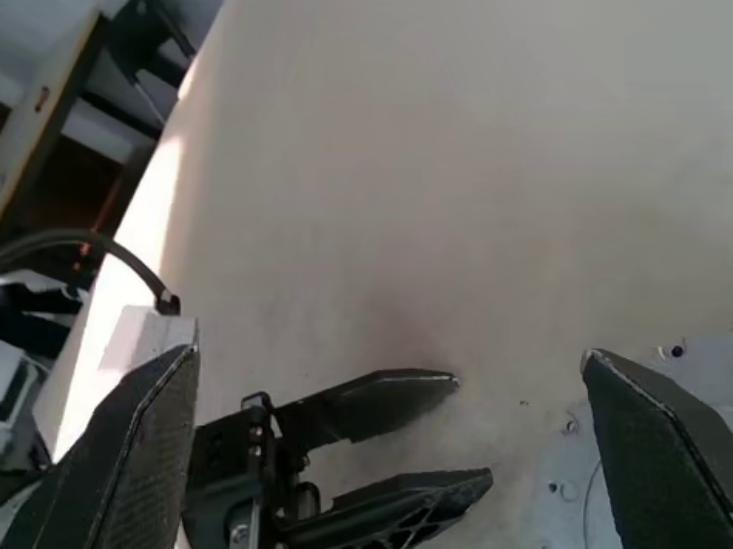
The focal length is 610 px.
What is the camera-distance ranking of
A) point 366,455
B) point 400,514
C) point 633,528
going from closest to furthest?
1. point 633,528
2. point 400,514
3. point 366,455

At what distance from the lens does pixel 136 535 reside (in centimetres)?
6.8

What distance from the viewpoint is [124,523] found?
0.07m

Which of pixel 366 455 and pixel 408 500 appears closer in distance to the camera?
pixel 408 500

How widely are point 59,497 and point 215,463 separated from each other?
15.3 centimetres

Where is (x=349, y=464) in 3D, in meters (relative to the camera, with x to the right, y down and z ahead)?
(-0.008, 0.087, 0.278)

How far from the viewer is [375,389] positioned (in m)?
0.23

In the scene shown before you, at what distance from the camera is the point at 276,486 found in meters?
0.22

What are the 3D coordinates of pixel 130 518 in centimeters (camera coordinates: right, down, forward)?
(-2.7, 2.8, 6.7)

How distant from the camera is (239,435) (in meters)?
0.22

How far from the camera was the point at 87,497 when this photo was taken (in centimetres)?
6.4

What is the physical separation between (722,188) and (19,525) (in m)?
0.20

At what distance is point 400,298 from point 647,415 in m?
0.21

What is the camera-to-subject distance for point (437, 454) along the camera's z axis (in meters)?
0.24

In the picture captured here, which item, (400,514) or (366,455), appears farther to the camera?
(366,455)

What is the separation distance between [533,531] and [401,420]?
70 mm

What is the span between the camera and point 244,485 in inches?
7.96

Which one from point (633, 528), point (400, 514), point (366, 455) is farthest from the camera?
point (366, 455)

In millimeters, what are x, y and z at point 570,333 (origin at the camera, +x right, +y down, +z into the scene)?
(70, 21, 216)

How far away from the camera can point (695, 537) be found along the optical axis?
0.244 feet

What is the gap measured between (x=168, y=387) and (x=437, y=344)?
0.629ft

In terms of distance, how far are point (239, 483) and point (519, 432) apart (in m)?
0.10
